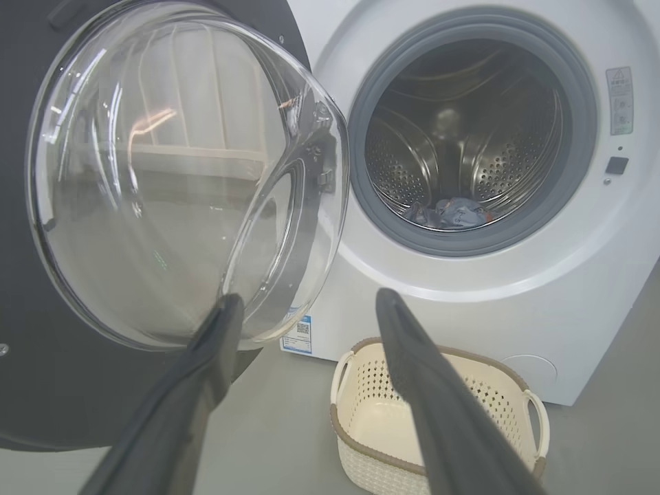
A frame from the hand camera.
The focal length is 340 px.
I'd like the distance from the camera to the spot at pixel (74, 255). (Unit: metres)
0.189 metres
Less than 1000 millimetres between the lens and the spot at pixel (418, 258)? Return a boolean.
True
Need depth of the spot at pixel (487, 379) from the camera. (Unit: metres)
0.558 metres
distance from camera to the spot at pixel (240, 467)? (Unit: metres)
0.524 metres
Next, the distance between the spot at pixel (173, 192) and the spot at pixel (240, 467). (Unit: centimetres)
48.8 centimetres
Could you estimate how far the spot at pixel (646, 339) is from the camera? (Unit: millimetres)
792 millimetres
